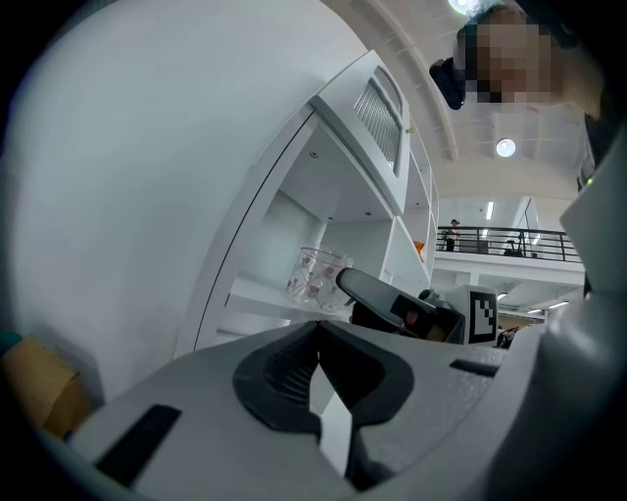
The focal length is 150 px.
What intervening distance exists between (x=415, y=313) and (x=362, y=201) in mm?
246

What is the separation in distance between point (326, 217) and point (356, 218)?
0.319 ft

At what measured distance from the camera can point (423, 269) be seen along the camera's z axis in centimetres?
58.6

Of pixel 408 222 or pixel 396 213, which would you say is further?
pixel 408 222

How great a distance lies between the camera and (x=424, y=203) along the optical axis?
62.2cm

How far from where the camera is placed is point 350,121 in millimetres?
181

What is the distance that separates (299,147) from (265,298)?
0.18 metres

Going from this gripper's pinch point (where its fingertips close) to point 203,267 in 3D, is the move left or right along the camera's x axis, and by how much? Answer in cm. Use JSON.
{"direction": "left", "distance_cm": 10.2}

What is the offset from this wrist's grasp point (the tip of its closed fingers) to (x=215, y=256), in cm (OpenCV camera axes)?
(-9.4, -4.7, 0.3)

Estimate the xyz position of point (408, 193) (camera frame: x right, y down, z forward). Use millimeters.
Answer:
(446, -270, 615)

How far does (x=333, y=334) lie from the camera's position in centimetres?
8.6

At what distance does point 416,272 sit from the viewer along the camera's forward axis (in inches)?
25.65

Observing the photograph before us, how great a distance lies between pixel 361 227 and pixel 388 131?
10.53 inches

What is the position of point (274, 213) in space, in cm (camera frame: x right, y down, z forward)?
(-10.9, -9.8, 39.1)

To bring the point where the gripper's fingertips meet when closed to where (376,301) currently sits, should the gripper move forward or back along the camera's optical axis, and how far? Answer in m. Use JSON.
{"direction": "forward", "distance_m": 0.027}

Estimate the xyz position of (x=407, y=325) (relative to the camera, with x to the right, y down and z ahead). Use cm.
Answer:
(9.1, 7.5, 12.2)

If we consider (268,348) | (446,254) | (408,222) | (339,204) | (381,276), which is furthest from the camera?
(446,254)

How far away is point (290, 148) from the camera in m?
0.15

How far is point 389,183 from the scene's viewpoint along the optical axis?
264mm

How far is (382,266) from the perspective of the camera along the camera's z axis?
0.984ft

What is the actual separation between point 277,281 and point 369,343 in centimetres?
37.1

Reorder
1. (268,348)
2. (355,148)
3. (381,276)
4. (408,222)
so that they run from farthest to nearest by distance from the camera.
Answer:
(408,222) > (381,276) > (355,148) > (268,348)

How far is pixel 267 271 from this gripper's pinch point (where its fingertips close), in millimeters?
312

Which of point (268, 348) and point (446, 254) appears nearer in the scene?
point (268, 348)

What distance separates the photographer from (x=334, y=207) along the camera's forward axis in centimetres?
37.4

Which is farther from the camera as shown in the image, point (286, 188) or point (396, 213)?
point (286, 188)

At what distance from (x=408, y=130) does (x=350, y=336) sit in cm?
60.4
